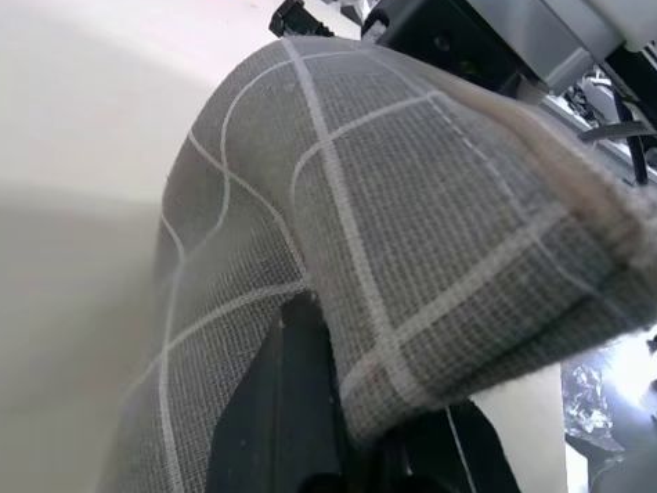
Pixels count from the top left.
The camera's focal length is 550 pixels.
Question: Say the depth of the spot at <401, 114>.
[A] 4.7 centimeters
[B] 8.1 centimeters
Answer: [B] 8.1 centimeters

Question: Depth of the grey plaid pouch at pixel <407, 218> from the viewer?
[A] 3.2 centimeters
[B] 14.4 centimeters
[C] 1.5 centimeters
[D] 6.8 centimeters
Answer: [D] 6.8 centimeters

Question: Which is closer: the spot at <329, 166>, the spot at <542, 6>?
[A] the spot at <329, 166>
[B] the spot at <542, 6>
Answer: [A] the spot at <329, 166>

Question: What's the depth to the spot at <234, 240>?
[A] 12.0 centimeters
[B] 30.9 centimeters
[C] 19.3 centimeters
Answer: [A] 12.0 centimeters

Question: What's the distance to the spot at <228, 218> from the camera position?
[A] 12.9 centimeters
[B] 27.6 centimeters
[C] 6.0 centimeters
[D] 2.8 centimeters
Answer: [A] 12.9 centimeters

